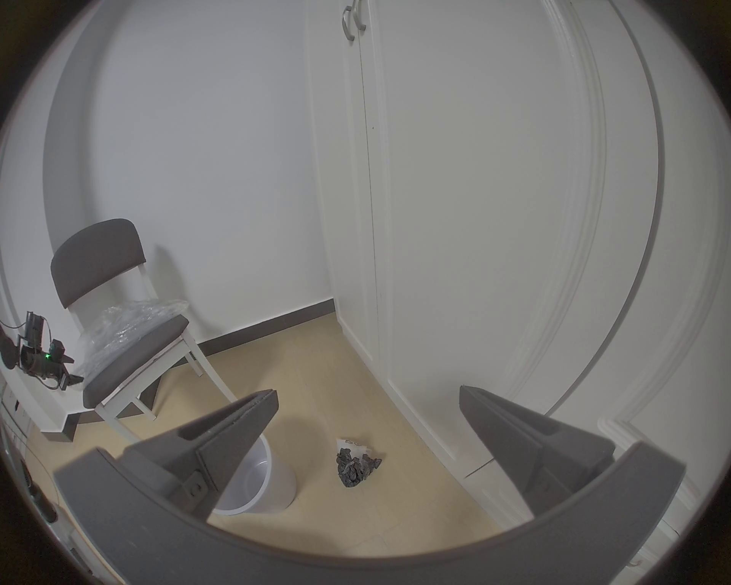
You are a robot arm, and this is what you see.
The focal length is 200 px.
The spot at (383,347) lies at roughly 544 millimetres from the camera.
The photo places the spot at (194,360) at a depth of 761 millimetres.
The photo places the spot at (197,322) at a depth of 793 millimetres.
